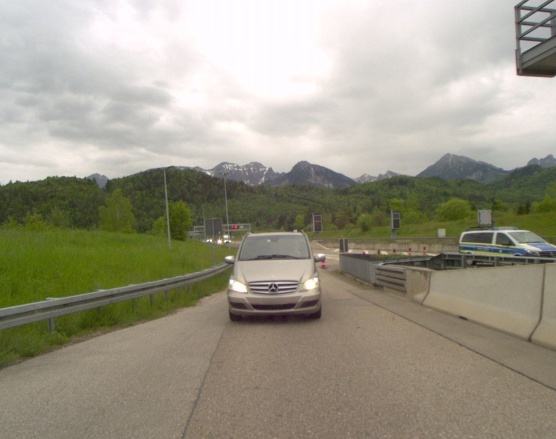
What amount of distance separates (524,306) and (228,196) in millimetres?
46894

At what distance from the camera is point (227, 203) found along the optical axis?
5122 centimetres

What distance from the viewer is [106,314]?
8.22 m

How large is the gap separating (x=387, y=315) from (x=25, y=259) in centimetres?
1070

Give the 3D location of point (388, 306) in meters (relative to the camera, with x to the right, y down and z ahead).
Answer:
(2.82, 2.23, 9.79)

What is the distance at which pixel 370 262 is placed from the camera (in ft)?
50.3

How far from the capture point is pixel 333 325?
7.69 metres

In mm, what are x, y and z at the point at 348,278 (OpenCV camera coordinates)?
(3263, 2728, 17775)

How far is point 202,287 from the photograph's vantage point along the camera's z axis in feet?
48.6

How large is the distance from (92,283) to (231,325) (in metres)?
6.04

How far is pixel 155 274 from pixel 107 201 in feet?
167

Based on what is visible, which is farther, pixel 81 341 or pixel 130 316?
pixel 130 316

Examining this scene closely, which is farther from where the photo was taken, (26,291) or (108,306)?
(26,291)

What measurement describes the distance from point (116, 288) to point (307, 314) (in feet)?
21.5

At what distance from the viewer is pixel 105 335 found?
7.51 metres

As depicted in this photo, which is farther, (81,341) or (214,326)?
(214,326)

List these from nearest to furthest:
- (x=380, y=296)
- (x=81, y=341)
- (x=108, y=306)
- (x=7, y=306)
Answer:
(x=81, y=341)
(x=108, y=306)
(x=7, y=306)
(x=380, y=296)

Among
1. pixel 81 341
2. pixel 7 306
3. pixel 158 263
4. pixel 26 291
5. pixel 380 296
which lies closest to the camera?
pixel 81 341

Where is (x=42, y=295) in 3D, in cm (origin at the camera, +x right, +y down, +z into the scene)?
(-562, 184, 926)

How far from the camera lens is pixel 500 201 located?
6044 centimetres

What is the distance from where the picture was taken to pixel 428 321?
7815 mm

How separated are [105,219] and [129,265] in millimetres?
49650

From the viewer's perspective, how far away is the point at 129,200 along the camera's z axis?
61.4 m
